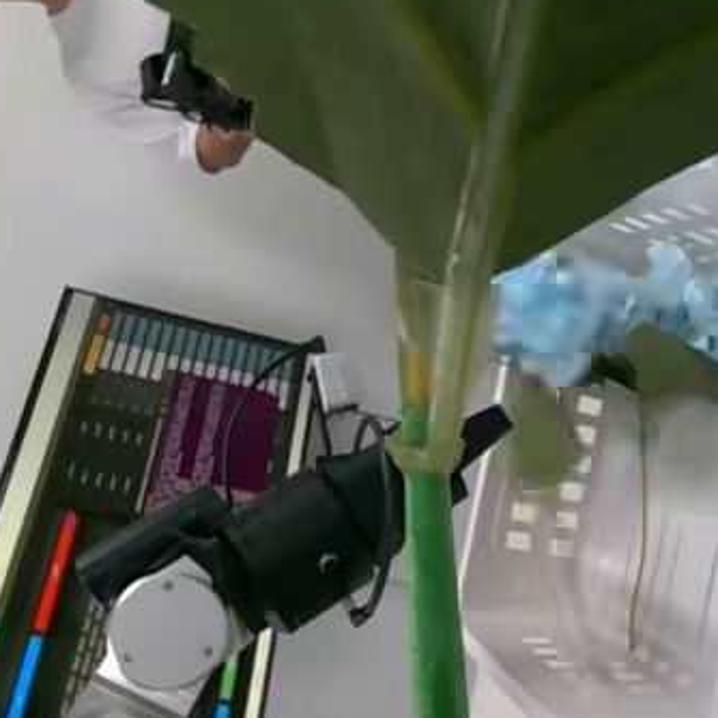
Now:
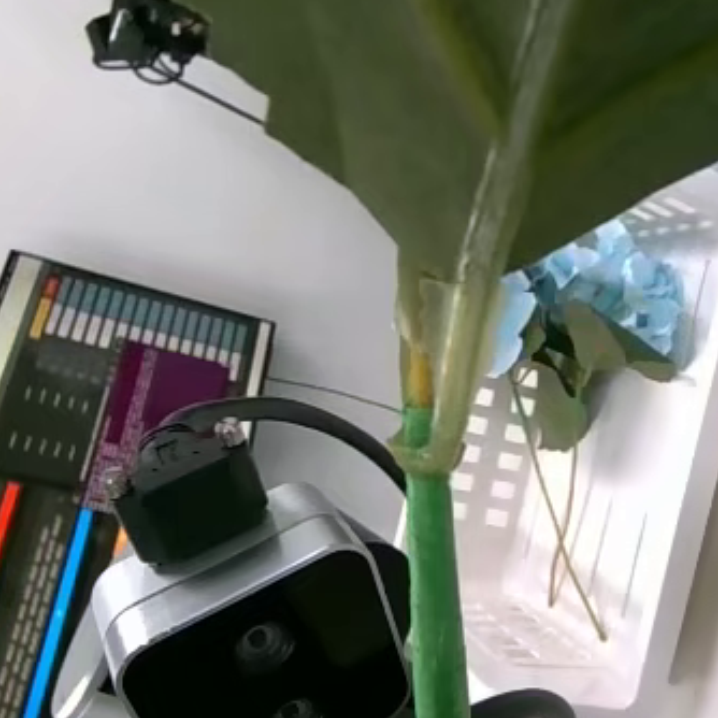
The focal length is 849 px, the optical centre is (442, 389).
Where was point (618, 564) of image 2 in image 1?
[691, 595]
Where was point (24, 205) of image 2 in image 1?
[78, 243]
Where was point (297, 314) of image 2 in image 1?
[350, 344]
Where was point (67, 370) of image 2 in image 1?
[121, 404]
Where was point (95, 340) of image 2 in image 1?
[147, 373]
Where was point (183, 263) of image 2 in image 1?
[232, 294]
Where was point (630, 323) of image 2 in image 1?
[702, 345]
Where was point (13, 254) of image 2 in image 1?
[68, 291]
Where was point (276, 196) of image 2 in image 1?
[321, 226]
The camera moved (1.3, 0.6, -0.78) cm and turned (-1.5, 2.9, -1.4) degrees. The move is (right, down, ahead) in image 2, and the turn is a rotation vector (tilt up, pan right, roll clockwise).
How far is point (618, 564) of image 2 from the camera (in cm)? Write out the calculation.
Same point in image 1: (691, 595)
Lens distortion: small
With the camera's turn undone = (691, 595) rotated by (1.5, -2.9, 1.4) degrees = (639, 574)
Shift in x = 639 − 618 = 21 px
Pixels from centre = 639 − 442 = 197 px
Depth = (focal length × move right − pixels from centre × move ahead) ÷ shift = (849 × 1.3 − 197 × (-0.78)) ÷ 21 = (1103.7 − (-153.66)) ÷ 21 = 1257.36 ÷ 21 = 59.9 cm
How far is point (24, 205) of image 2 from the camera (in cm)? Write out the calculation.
Same point in image 1: (78, 243)
Lens distortion: small
With the camera's turn undone = (78, 243) rotated by (1.5, -2.9, 1.4) degrees = (28, 207)
Shift in x = 28 − 24 = 4 px, too small to triangulate
Estimated depth ≈ 195.8 cm
